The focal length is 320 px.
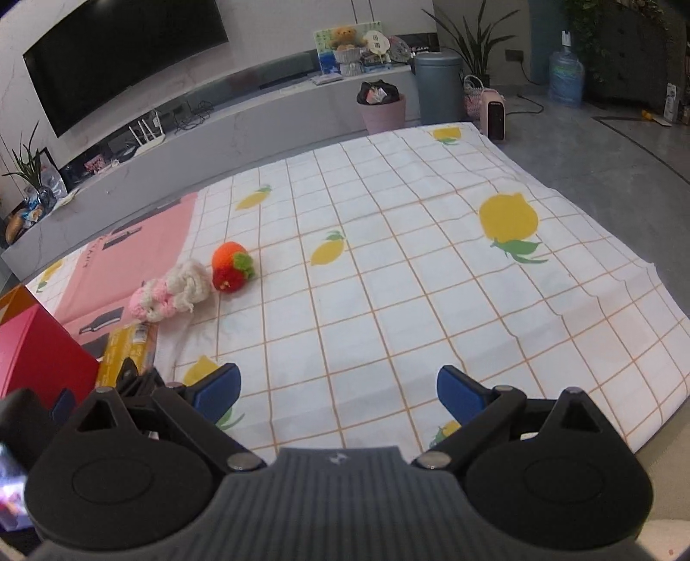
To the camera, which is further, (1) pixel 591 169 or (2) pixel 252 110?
(2) pixel 252 110

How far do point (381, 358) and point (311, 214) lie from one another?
21.4 cm

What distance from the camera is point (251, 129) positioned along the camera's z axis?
1.43 meters

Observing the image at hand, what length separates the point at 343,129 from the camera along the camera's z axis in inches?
60.96

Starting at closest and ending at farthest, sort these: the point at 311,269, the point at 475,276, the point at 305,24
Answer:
the point at 475,276 → the point at 311,269 → the point at 305,24

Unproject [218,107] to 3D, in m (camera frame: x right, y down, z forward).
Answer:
(-0.680, -1.008, 1.494)

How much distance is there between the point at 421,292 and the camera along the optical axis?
27.8cm

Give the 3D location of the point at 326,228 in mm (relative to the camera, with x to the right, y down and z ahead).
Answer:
(-17, -70, 364)

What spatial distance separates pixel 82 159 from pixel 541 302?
2.31 meters

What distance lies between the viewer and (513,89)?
171.4 cm

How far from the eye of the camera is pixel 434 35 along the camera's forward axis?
143.3 centimetres

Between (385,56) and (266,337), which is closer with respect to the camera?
(266,337)

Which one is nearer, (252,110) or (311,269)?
(311,269)

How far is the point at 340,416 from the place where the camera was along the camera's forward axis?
0.22 meters

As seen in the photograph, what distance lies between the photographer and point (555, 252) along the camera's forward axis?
10.53 inches

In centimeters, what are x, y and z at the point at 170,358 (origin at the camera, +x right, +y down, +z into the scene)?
(-16.9, 6.8, 28.4)

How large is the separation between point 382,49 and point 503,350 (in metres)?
1.78

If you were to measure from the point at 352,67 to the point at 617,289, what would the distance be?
65.43 inches

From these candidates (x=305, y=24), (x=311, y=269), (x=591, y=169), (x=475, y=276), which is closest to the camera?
(x=475, y=276)

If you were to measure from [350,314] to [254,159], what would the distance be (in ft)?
5.00

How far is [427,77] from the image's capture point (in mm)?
1270

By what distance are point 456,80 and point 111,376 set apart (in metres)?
1.67

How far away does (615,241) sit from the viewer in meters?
0.26
